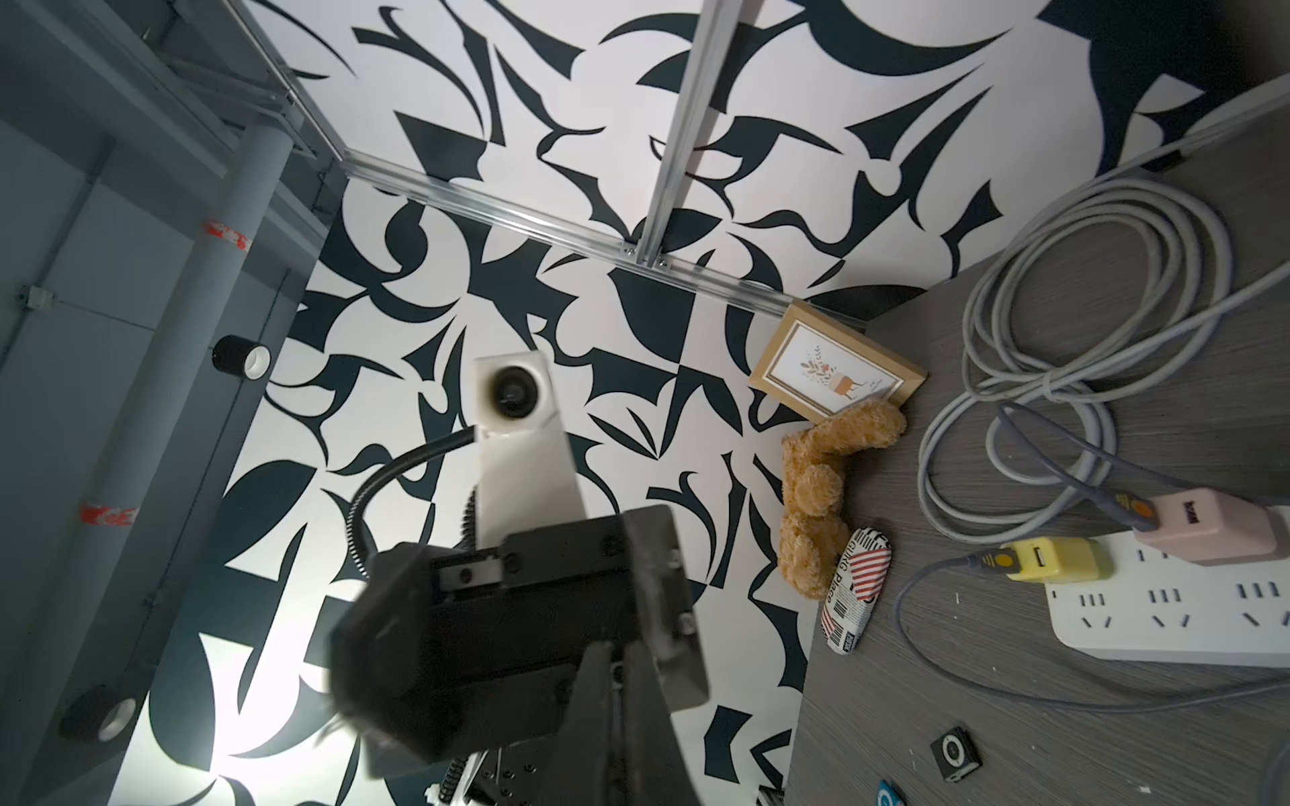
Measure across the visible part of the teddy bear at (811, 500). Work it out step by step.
True size: about 24.8 cm
Edges: (780, 568), (859, 402)
Size in the image = sqrt((859 - 780)^2 + (568 - 402)^2) = 184 px
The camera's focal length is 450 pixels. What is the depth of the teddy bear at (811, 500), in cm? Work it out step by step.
Distance from the camera = focal length * true size / size in the image = 450 * 24.8 / 184 = 60.7 cm
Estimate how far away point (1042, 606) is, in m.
0.383
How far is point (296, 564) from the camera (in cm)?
67.7
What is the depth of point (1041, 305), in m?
0.455
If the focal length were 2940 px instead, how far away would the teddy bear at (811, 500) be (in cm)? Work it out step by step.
Distance from the camera = focal length * true size / size in the image = 2940 * 24.8 / 184 = 396.3 cm
